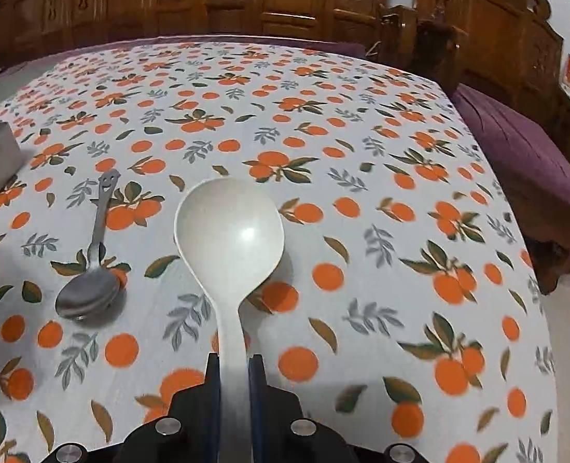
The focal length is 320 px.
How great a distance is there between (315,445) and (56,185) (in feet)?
0.99

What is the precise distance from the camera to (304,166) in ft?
0.92

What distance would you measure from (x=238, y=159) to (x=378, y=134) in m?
0.17

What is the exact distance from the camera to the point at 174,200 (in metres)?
0.24

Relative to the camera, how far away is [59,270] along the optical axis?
0.18 meters

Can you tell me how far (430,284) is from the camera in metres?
0.21

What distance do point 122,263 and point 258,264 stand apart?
99mm

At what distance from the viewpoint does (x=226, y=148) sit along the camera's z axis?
290mm

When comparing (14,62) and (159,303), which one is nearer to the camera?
(159,303)

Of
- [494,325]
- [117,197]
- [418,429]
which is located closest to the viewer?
[418,429]

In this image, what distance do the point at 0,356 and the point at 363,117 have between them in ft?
1.39

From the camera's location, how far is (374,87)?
45.7cm

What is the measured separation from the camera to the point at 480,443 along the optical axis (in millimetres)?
134

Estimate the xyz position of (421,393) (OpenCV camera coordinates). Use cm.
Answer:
(8.3, 8.8, 15.5)

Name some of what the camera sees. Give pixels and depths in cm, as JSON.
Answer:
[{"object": "metal spoon", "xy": [92, 278], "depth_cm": 16.9}, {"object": "white plastic spoon", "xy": [229, 232], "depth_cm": 16.5}]

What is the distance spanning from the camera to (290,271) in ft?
0.66

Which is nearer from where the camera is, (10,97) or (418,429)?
(418,429)

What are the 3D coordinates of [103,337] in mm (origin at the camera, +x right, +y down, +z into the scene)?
(-104, 59, 155)
